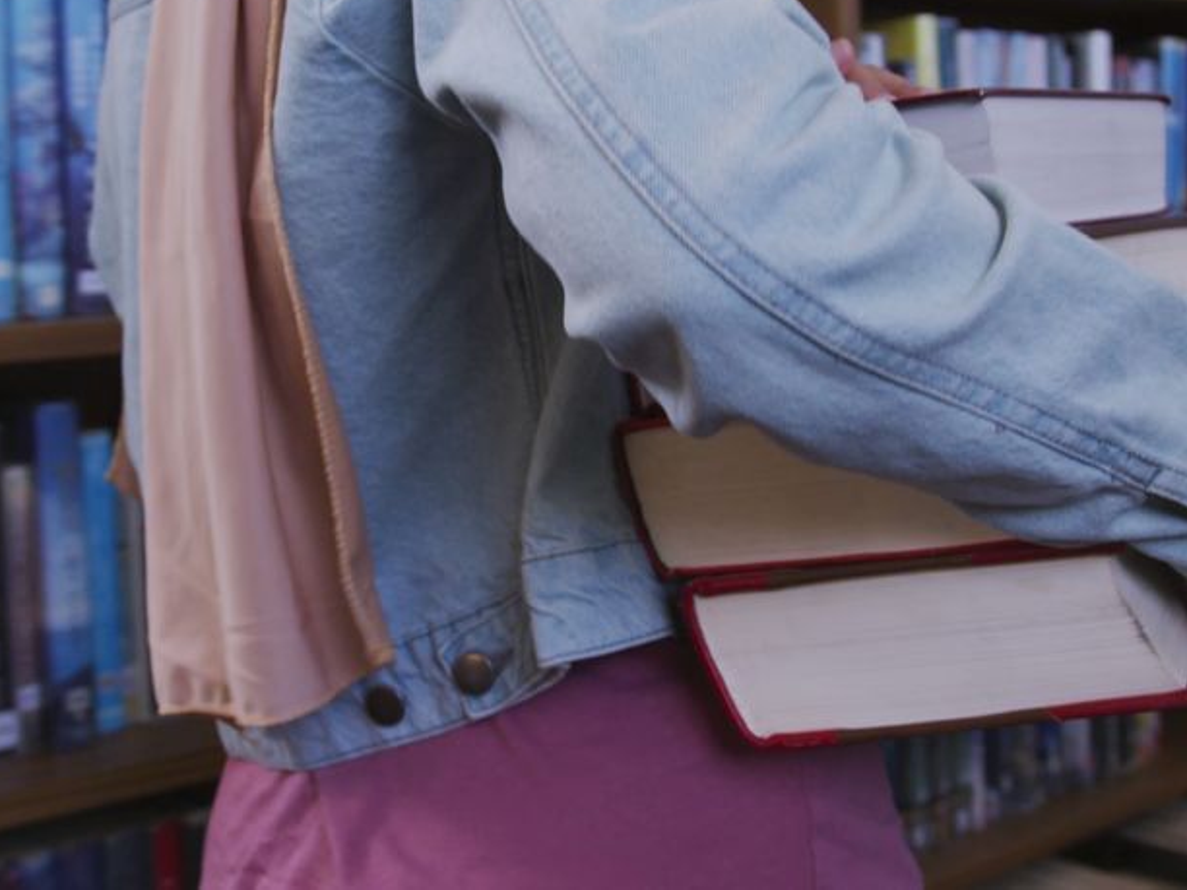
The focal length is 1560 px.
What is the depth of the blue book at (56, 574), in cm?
108.4
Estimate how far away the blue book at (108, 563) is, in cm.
110.4
